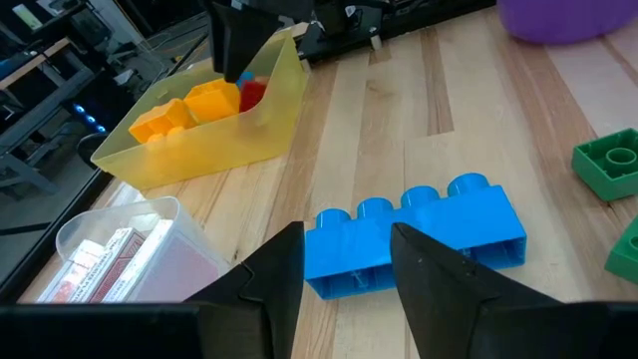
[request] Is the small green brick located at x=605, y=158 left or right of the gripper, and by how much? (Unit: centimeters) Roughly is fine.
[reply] Something like 16 centimeters to the right.
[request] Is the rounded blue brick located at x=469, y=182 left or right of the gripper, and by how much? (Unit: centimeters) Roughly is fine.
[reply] Something like 8 centimeters to the right.
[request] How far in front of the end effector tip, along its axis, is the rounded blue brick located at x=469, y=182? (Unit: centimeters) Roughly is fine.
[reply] Roughly 10 centimeters ahead of the tips.
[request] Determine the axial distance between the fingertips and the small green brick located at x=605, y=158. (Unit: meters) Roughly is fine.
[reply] I'd say 0.09 meters.
